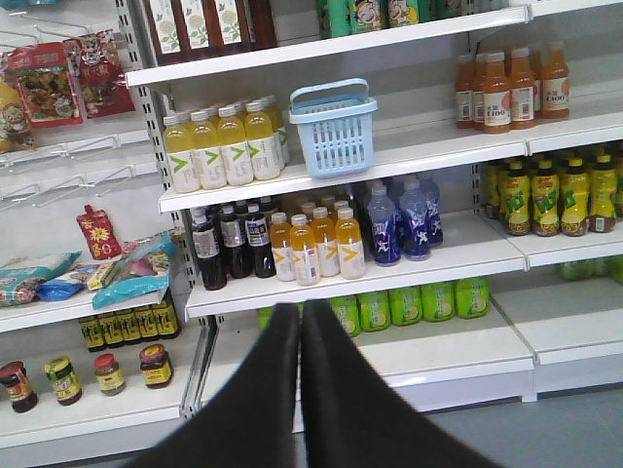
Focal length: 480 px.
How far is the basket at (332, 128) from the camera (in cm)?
105.9
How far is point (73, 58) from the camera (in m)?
1.328
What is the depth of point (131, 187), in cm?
148.9
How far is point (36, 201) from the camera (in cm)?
148.6
